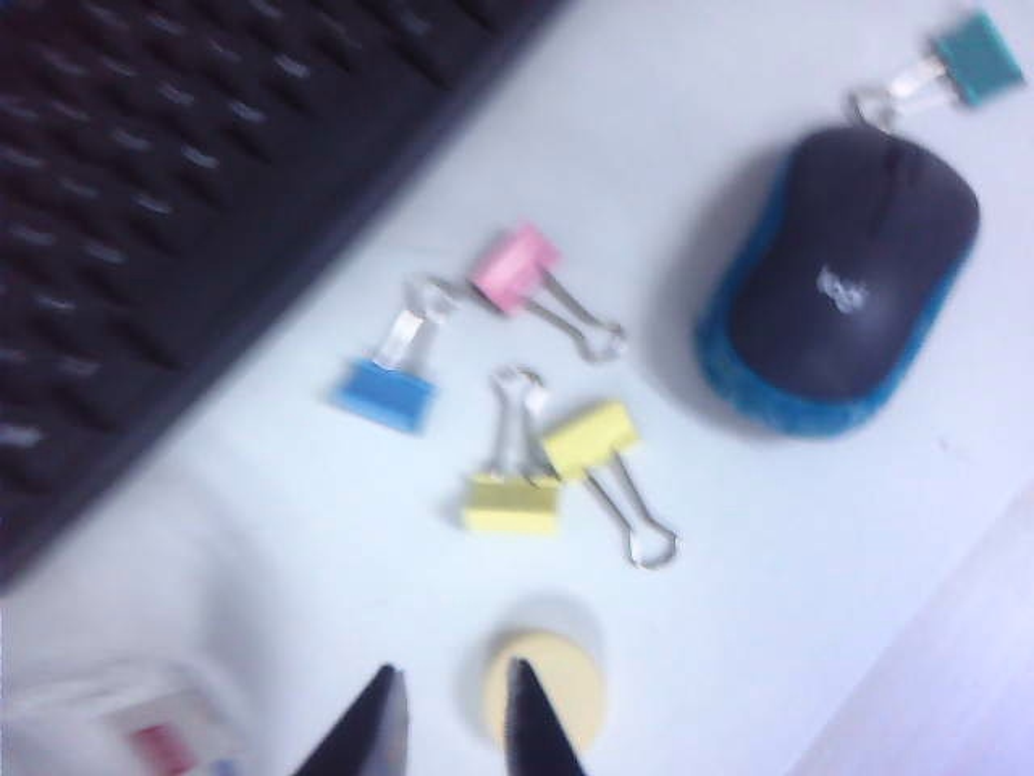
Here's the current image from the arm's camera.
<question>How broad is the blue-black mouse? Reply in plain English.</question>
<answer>The breadth of the blue-black mouse is about 51 mm.</answer>
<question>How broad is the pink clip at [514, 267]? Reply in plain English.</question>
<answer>The breadth of the pink clip at [514, 267] is about 26 mm.</answer>
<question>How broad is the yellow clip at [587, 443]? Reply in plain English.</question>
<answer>The breadth of the yellow clip at [587, 443] is about 16 mm.</answer>
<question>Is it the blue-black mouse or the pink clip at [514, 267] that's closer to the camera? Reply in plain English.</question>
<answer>Between the blue-black mouse and the pink clip at [514, 267], the one that comes first in depth is the blue-black mouse.</answer>
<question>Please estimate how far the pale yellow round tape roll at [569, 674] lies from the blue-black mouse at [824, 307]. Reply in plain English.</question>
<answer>In the real scene, the pale yellow round tape roll at [569, 674] and the blue-black mouse at [824, 307] are separated by 116 mm, point to point.</answer>
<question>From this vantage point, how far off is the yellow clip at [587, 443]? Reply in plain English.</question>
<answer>Seen from the camera, the yellow clip at [587, 443] lies at a depth of 210 mm.</answer>
